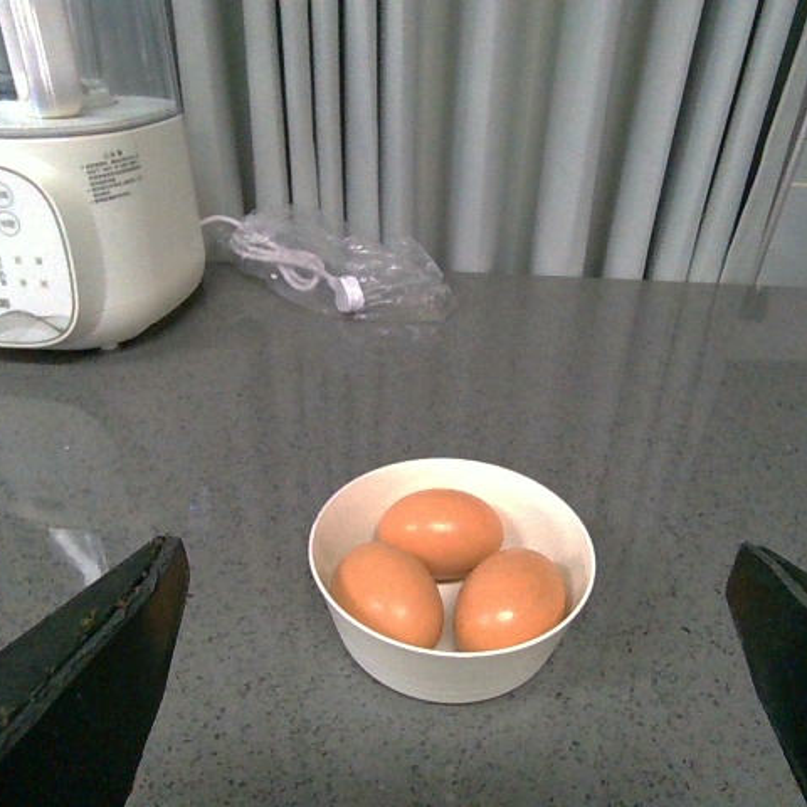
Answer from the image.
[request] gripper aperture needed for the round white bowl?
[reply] 0.116 metres
